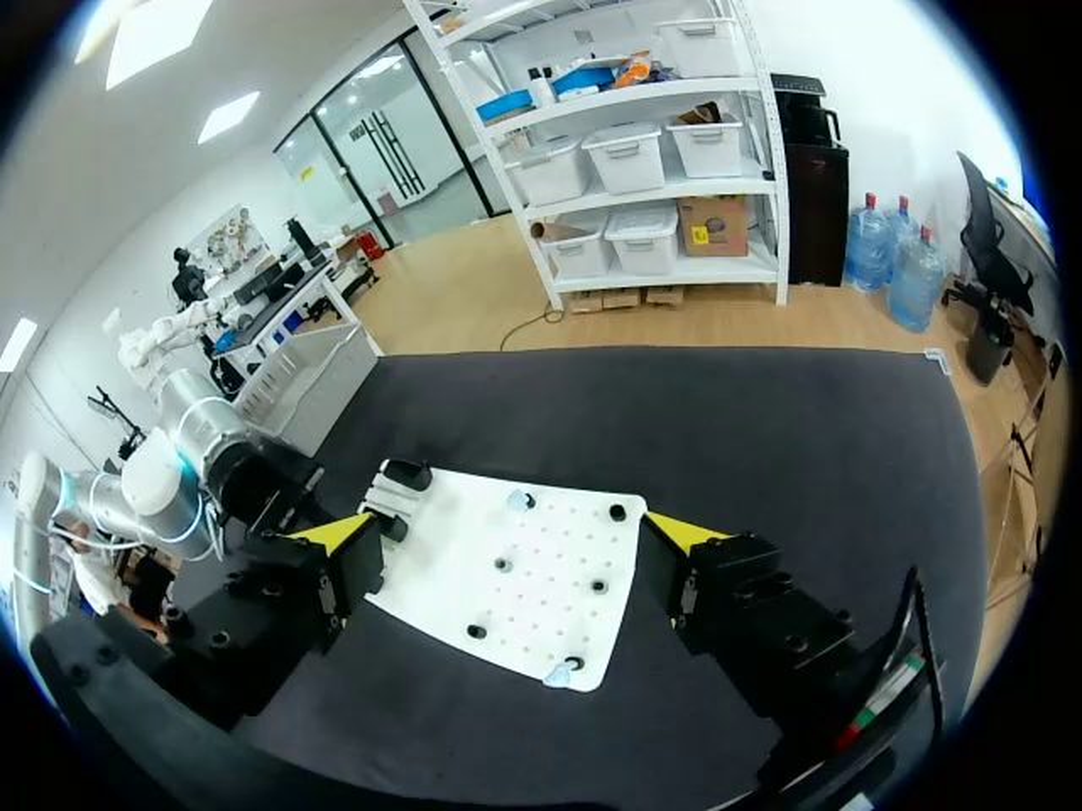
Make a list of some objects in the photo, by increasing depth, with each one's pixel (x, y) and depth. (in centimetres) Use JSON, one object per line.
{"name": "white plastic crate", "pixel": [301, 391], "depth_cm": 67.3}
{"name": "white metal shelf", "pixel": [751, 181], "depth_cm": 96.9}
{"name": "white storage bin", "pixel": [705, 149], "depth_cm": 97.1}
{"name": "white storage bin", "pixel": [626, 157], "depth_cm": 106.5}
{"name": "white storage bin", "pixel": [555, 169], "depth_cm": 123.9}
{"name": "white metal shelf", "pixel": [759, 266], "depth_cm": 128.1}
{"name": "cardboard box", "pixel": [715, 225], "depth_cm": 128.3}
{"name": "white storage bin", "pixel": [644, 239], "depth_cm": 135.4}
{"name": "cardboard box", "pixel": [661, 294], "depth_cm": 155.4}
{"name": "white storage bin", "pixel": [587, 255], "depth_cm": 156.6}
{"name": "cardboard box", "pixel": [617, 298], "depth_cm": 167.1}
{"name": "cardboard box", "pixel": [589, 301], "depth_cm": 176.2}

